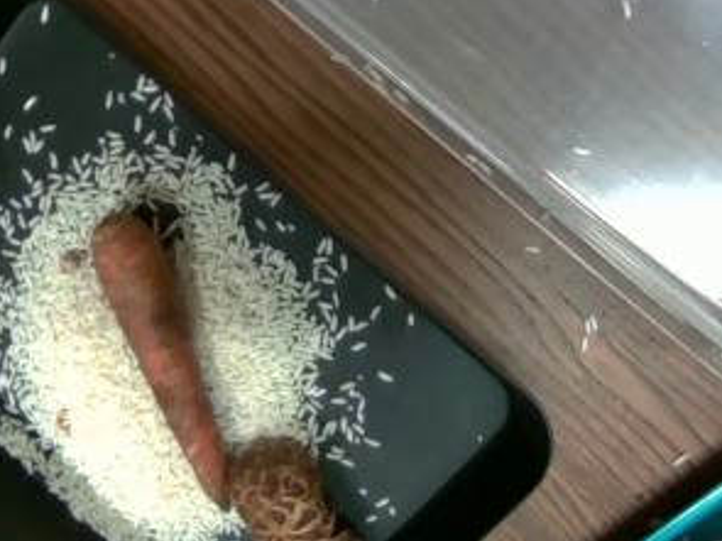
Q1. Is pixel (118,380) less than 6 inches out from the lens? Return JSON.
A1. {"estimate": false}

Q2. What is the depth value of pixel (165,170), in inches? Return JSON.
A2. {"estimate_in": 12.1}

Q3. What's the depth of pixel (223,343) in this frame, in inches? Return JSON.
A3. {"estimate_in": 12.4}

Q4. More than 6 inches between the camera and pixel (290,351)? Return JSON.
A4. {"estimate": true}

Q5. Checking: how far is pixel (108,30) from my camera right now, in inches? Return JSON.
A5. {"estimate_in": 11.8}

Q6. What depth would a depth sensor at the camera report for pixel (468,35), in inches? Return JSON.
A6. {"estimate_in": 11.4}

Q7. How far are pixel (165,170) and pixel (223,343) from each other, in inches? Return JSON.
A7. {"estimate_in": 2.8}

Q8. How long would a straight line from pixel (691,15) to pixel (118,380) be, in inches? Return JSON.
A8. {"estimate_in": 9.9}

